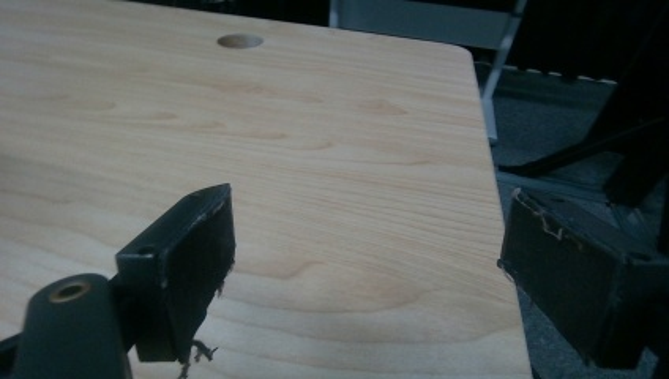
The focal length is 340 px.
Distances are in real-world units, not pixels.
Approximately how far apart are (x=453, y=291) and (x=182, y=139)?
0.185 metres

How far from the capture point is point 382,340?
0.130m

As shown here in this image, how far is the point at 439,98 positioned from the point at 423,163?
0.096 meters

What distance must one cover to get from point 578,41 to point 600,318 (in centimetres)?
188.0

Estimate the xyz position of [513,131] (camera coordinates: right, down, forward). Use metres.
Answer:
(0.690, -0.224, 1.304)

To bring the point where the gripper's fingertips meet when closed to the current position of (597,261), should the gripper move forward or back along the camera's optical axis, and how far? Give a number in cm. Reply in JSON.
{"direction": "back", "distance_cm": 4.5}

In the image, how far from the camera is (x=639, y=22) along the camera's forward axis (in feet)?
4.690

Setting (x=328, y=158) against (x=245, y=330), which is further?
(x=328, y=158)

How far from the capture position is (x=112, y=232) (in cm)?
16.3

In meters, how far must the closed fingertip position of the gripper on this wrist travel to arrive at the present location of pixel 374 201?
0.077

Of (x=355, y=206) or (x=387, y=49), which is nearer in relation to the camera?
(x=355, y=206)

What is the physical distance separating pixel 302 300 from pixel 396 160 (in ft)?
0.372

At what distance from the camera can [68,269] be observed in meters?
0.146

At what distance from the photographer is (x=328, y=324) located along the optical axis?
134 mm

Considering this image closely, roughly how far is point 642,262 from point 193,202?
0.094m

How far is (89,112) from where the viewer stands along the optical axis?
24.0 cm

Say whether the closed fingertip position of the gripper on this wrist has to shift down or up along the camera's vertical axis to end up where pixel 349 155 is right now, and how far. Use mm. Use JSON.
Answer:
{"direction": "up", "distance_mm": 30}

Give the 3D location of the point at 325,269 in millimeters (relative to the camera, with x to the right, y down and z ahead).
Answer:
(-3, 35, 153)

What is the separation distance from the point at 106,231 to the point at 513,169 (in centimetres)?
118.2

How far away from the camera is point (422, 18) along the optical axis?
35.89 inches

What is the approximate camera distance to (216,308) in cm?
13.6

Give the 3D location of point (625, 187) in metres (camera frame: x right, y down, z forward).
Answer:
(0.860, -0.009, 0.999)

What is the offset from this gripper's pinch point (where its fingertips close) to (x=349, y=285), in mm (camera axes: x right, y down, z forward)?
(-2, 33, 35)

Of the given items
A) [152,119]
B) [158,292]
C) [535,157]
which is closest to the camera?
[158,292]

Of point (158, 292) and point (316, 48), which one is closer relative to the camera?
point (158, 292)

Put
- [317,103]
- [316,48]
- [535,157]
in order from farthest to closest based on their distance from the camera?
[535,157]
[316,48]
[317,103]

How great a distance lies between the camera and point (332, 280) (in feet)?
0.489
